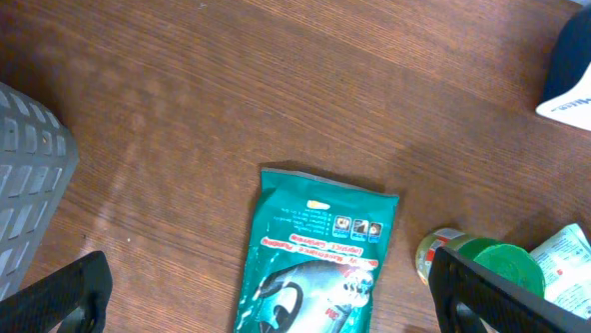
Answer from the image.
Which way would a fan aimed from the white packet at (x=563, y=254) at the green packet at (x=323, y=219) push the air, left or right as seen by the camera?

Left

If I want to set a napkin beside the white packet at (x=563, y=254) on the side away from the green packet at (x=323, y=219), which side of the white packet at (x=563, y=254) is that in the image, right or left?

Right

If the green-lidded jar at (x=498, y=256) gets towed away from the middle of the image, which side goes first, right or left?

Right

